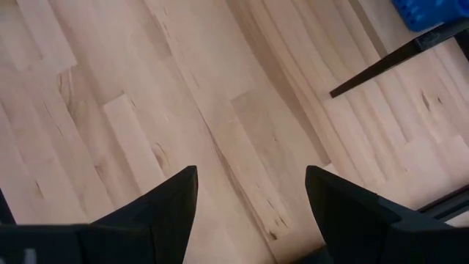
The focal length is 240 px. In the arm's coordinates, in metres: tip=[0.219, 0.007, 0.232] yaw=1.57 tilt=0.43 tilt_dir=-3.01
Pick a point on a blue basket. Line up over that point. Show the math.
Blue basket: at (423, 13)
Where the gripper would land: (250, 157)
Gap right in the picture ~ 0.140 m
Gap up in the picture ~ 0.121 m
Picture right, in the arm's axes = (cos(yaw), sin(yaw)) = (cos(1.57), sin(1.57)) = (0.001, 1.000)
Picture up, in the arm's axes = (-sin(yaw), cos(yaw)) = (-1.000, 0.001)
Move = gap right * picture right + gap up * picture up = 0.140 * (0.001, 1.000) + 0.121 * (-1.000, 0.001) = (-0.121, 0.140) m
Target = tip + move = (0.219, 0.007) + (-0.121, 0.140) = (0.098, 0.147) m
Distance to move = sqrt((-0.121)**2 + 0.140**2) = 0.185 m
Lined up before moving (within 0.02 m)? 0.185 >= 0.02, so no
